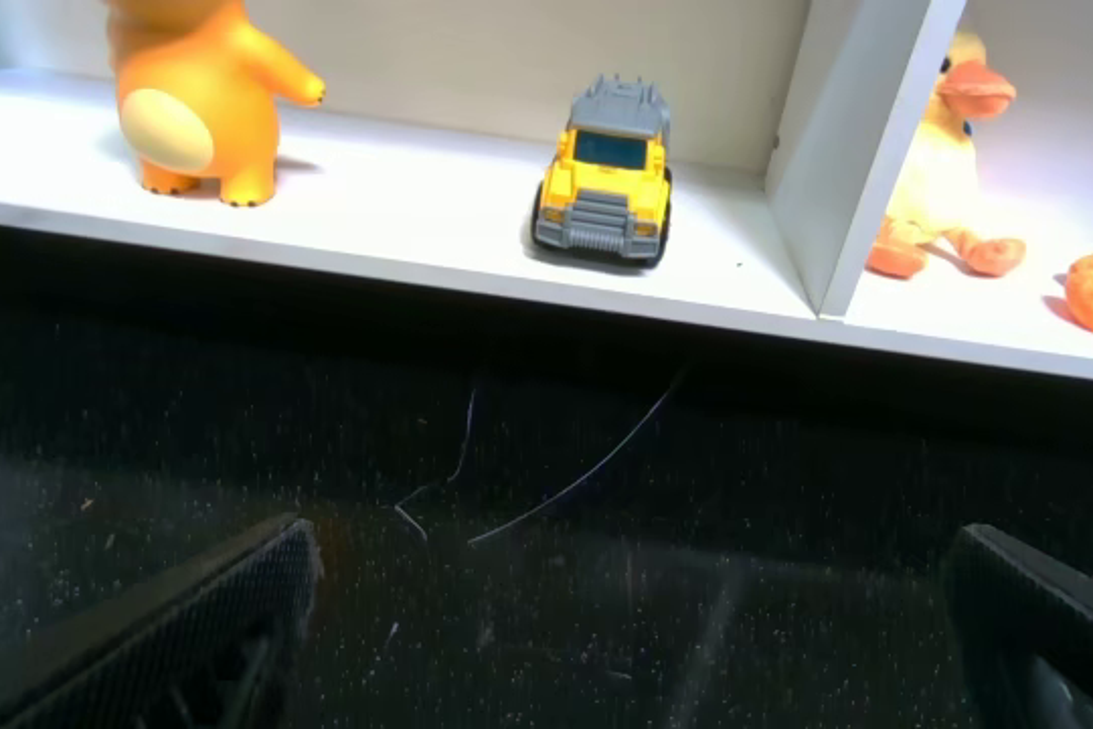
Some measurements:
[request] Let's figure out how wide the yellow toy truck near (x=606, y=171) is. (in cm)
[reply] ~5.7 centimeters.
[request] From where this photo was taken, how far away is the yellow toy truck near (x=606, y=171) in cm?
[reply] ~30.4 centimeters.
